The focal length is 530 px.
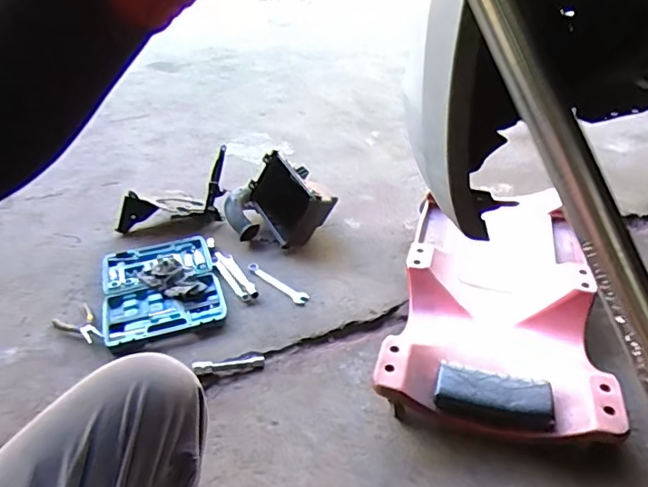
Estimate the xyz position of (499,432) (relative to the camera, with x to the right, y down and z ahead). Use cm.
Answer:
(30.4, 32.8, 91.2)

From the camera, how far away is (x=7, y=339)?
1.212m

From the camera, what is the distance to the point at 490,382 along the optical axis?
93.3 centimetres

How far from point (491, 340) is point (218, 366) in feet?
1.887

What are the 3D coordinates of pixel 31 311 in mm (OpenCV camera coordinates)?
(-731, 169, 1315)

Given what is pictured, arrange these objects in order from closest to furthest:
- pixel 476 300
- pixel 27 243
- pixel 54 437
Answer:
pixel 54 437
pixel 476 300
pixel 27 243

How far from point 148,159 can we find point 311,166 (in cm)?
67.4

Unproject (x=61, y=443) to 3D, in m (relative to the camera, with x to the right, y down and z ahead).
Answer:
(-0.232, 0.176, 0.464)

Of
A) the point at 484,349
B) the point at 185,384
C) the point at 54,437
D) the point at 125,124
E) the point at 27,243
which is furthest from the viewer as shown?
the point at 125,124

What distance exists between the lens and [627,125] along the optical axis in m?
1.984

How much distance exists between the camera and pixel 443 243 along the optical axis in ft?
4.641

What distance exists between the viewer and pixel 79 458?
18.23 inches

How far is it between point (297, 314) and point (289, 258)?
0.812ft

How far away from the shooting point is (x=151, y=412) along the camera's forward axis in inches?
19.89

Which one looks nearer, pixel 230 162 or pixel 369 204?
pixel 369 204

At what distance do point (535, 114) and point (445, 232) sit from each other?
129.5 cm

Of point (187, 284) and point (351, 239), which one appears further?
point (351, 239)

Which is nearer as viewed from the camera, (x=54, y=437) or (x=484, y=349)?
(x=54, y=437)

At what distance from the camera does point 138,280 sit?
1354mm

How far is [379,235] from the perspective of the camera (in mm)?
1565

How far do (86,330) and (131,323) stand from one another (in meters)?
0.096

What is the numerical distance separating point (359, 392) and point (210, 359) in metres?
0.332

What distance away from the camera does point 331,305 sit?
1286mm
